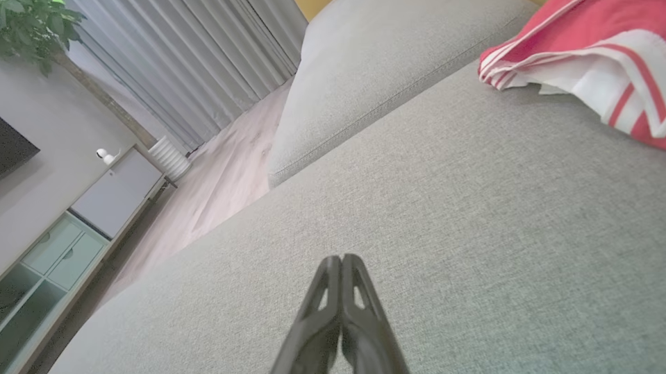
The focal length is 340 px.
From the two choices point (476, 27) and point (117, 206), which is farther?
point (117, 206)

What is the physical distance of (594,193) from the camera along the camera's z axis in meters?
0.17

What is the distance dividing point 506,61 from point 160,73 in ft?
13.45

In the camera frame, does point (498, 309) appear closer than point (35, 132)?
Yes

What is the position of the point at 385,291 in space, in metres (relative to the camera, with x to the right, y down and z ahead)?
(0.032, 0.063, 0.199)

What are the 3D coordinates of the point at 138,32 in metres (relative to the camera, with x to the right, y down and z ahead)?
(-1.888, -1.493, 3.542)

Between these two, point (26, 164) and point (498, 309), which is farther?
point (26, 164)

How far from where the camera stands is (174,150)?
339.0 centimetres

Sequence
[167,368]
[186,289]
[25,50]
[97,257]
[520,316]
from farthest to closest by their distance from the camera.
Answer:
[25,50] → [97,257] → [186,289] → [167,368] → [520,316]

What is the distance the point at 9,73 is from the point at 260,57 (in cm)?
203.4

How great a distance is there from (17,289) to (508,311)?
2449mm

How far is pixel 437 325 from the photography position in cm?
16.6

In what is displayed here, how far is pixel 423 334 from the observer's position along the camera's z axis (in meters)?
0.17

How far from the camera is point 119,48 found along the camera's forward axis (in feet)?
11.83

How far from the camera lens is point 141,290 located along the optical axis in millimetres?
486

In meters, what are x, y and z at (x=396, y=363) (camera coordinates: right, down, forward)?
(0.012, 0.034, 0.061)

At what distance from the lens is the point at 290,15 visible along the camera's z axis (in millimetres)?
3449

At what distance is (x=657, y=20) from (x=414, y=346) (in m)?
0.20

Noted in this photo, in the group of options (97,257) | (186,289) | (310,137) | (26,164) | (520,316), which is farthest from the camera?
(26,164)

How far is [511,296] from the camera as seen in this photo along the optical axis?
6.14 inches

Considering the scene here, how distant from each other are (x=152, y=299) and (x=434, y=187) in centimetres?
37.8

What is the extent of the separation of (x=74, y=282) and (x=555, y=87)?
8.021 ft

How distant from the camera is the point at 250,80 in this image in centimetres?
375.4
